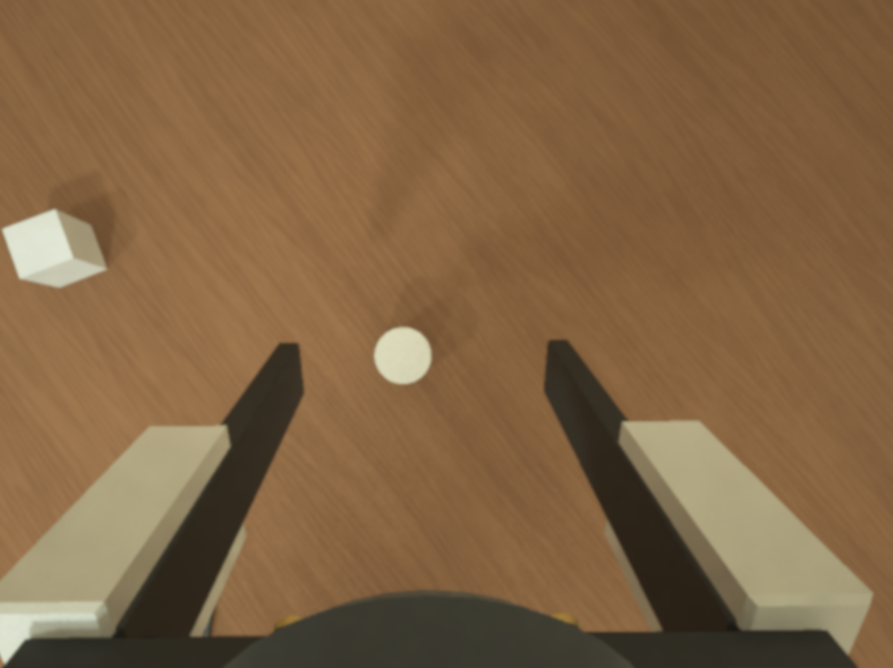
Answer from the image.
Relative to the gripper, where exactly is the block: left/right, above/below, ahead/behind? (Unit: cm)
17.3 cm to the left, 3.1 cm up and 6.3 cm forward, gripper frame.
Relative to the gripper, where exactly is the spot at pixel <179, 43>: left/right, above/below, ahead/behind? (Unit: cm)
13.4 cm to the left, 12.9 cm up and 14.1 cm forward, gripper frame.
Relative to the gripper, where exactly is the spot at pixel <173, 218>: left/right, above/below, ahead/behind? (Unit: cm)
13.3 cm to the left, 4.0 cm up and 9.7 cm forward, gripper frame.
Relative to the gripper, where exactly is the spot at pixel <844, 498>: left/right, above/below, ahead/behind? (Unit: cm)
22.3 cm to the right, 9.9 cm down and 4.4 cm forward, gripper frame.
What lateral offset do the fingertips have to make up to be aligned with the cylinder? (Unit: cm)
Something like 1.0 cm to the left.
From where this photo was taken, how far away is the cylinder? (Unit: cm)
That's 22.0 cm.
